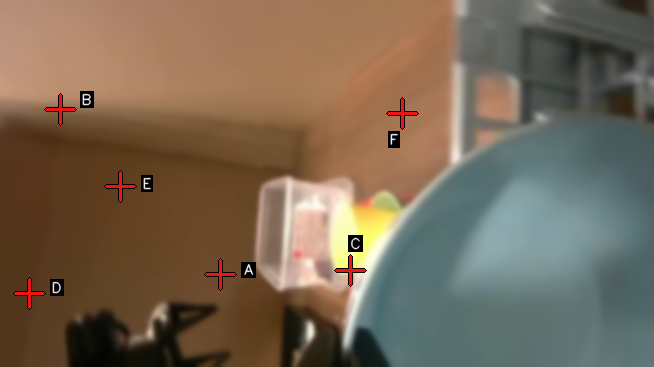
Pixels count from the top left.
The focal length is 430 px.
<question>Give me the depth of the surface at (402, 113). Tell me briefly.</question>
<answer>537 mm from the camera.</answer>
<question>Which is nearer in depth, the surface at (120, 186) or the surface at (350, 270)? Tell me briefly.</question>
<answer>The surface at (350, 270) is closer.</answer>
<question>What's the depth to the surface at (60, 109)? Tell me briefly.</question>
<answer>Somewhere near 1092 mm.</answer>
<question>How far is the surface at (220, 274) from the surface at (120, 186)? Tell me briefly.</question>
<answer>About 337 mm, straight-line.</answer>
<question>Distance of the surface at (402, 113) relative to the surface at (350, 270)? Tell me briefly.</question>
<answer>~215 mm</answer>
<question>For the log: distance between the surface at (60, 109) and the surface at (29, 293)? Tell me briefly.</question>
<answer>About 449 mm apart.</answer>
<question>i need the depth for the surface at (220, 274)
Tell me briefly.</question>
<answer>It's roughly 1116 mm from the lens.</answer>
